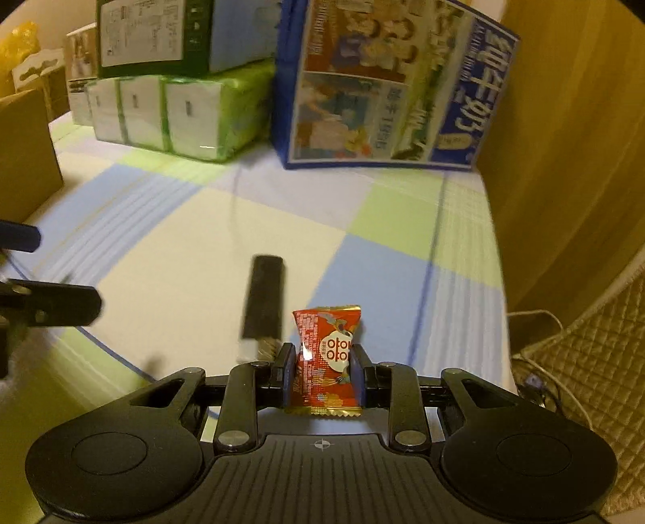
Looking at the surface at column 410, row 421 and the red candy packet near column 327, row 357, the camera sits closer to the surface at column 410, row 421.
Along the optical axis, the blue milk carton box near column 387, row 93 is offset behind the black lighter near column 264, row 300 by 0.081 m.
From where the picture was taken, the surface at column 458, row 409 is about 0.068 m away.
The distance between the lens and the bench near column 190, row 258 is 0.207 m.
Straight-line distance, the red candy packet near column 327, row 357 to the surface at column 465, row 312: 0.131 m.
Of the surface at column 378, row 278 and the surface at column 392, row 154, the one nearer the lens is the surface at column 378, row 278.
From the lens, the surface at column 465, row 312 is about 0.212 m away.
